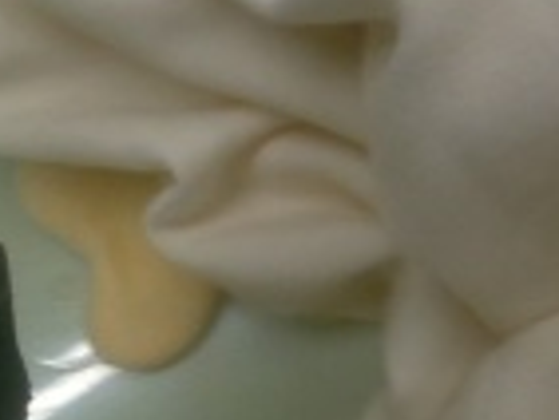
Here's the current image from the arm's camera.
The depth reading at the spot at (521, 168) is 81 mm.
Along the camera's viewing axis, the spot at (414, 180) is 78 mm out.
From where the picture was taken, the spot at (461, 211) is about 81 mm away.
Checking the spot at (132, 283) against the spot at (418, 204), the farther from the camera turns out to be the spot at (132, 283).
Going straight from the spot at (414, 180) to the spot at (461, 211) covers 7 mm.
